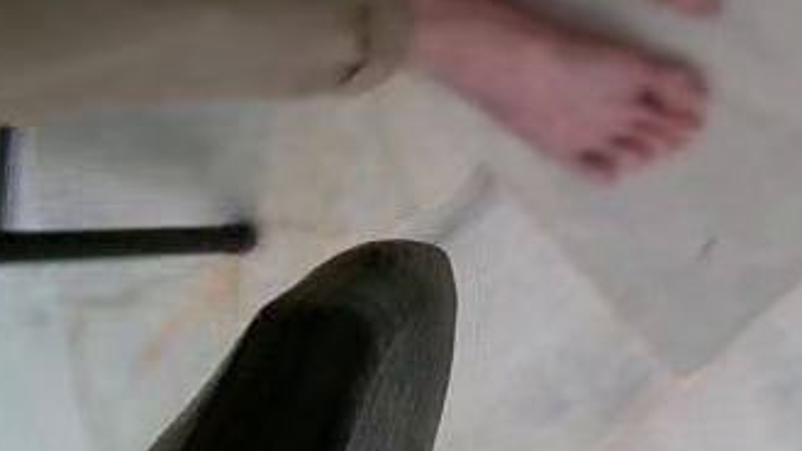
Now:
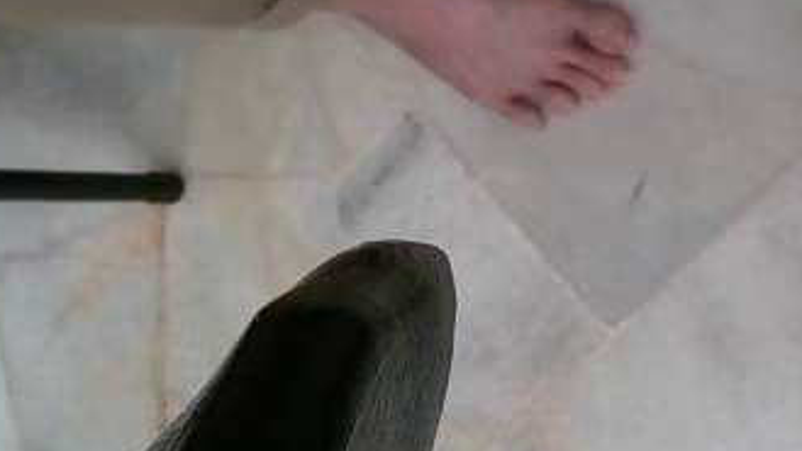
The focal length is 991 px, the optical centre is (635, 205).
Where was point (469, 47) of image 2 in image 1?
[541, 105]
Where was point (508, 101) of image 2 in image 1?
[579, 157]
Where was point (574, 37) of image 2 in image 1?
[644, 95]
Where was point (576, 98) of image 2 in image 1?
[647, 155]
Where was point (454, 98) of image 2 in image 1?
[524, 152]
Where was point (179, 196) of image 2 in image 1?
[252, 246]
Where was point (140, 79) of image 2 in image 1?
[215, 131]
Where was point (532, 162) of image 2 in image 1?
[602, 215]
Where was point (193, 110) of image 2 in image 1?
[267, 162]
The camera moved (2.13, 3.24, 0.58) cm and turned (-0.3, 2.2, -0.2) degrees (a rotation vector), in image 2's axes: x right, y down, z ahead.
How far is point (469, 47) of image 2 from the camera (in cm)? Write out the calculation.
Match in image 1: (541, 105)
Lens distortion: small
Corrected for the turn = (541, 105) rotated by (0.3, -2.2, 0.2) degrees = (503, 99)
Shift in y = 99 - 47 = 52 px
Pixels from centre = 99 - 205 = -106 px
Depth = (focal length × move down - pixels from centre × move ahead) / shift = (991 × 3.24 - (-106) × 0.58) / 52 = (3210.84 - (-61.48)) / 52 = 3272.32 / 52 = 62.9 cm
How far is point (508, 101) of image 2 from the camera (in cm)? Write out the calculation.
Match in image 1: (579, 157)
Lens distortion: small
Corrected for the turn = (579, 157) rotated by (0.3, -2.2, 0.2) degrees = (541, 151)
Shift in y = 151 - 101 = 50 px
Pixels from centre = 151 - 205 = -54 px
Depth = (focal length × move down - pixels from centre × move ahead) / shift = (991 × 3.24 - (-54) × 0.58) / 50 = (3210.84 - (-31.32)) / 50 = 3242.16 / 50 = 64.8 cm
